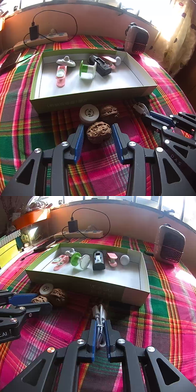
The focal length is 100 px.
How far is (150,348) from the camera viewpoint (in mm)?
61

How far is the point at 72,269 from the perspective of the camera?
0.692 ft

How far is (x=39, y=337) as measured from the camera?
109 millimetres

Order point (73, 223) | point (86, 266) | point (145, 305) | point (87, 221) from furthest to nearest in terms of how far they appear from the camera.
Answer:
point (87, 221) → point (73, 223) → point (86, 266) → point (145, 305)

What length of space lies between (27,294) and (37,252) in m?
0.28

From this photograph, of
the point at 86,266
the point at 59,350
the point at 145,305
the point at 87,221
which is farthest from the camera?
the point at 87,221

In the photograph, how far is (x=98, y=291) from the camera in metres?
0.15

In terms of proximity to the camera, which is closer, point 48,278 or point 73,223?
point 48,278

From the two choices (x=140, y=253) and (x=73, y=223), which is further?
(x=73, y=223)

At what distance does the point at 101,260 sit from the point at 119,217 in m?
0.40

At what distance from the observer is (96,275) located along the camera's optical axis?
0.19 meters

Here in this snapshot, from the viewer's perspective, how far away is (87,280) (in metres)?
0.14

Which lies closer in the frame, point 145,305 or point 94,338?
point 94,338

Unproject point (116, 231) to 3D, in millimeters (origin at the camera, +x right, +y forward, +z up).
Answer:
(102, 445, 347)

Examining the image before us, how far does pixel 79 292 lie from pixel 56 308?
0.05 m

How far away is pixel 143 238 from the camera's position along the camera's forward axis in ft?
1.40

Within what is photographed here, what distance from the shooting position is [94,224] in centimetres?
44.4

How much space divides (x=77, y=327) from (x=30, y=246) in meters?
0.57

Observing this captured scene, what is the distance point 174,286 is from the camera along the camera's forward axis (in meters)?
0.19

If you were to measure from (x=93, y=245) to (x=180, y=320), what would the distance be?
0.27 metres

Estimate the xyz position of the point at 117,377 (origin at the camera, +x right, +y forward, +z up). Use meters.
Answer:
(0.023, 0.079, -0.097)

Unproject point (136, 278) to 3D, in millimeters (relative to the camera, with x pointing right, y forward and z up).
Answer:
(82, 194, 35)

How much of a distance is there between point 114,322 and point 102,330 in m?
0.03
